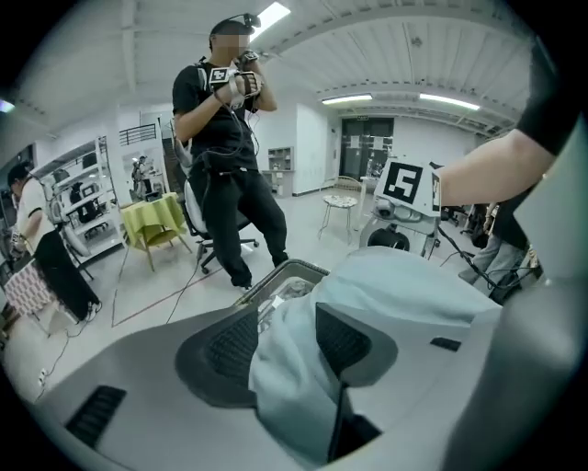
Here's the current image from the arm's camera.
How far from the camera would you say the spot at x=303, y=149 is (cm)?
332.4 cm or so.

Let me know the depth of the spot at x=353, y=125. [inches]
The camera is 157.8 in from the spot at x=353, y=125.

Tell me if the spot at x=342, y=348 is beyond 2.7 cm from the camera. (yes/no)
yes

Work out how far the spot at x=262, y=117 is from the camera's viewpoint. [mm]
I'd say 3189 mm.

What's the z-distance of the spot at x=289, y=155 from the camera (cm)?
About 327.6 cm.

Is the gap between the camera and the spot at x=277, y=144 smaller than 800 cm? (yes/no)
yes

